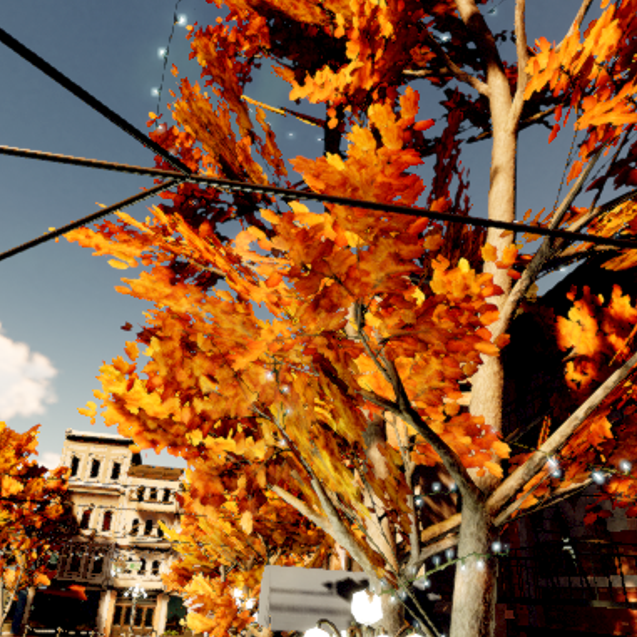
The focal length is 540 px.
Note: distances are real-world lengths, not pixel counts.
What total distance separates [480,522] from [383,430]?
6.18ft

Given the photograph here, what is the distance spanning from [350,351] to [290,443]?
42.7 inches

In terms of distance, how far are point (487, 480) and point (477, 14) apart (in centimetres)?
555

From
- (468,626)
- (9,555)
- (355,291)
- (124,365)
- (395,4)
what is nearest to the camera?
(355,291)

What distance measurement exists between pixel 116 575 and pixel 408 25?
132 ft

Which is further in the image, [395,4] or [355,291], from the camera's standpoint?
[395,4]

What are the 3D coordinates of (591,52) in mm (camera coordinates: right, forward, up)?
(1464, 3109, 1432)

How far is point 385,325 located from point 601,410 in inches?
79.3

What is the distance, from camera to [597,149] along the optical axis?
10.3 feet

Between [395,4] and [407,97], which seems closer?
[407,97]

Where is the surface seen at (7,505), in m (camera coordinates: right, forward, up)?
(-14.34, 23.18, -8.64)

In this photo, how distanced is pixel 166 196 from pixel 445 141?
16.7 feet

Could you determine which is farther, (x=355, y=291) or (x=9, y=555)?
(x=9, y=555)

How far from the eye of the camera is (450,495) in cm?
1139

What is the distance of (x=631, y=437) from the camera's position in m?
4.54

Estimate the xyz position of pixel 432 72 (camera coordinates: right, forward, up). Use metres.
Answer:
(1.36, 6.82, 2.98)

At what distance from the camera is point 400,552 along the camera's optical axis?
5.58 meters

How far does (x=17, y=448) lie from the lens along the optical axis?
870 inches

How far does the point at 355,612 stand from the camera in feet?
13.2

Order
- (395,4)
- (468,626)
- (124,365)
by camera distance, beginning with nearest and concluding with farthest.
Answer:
(124,365), (468,626), (395,4)

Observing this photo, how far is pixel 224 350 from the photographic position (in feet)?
13.5

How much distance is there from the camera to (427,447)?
448 cm

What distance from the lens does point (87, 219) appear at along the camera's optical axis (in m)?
2.08
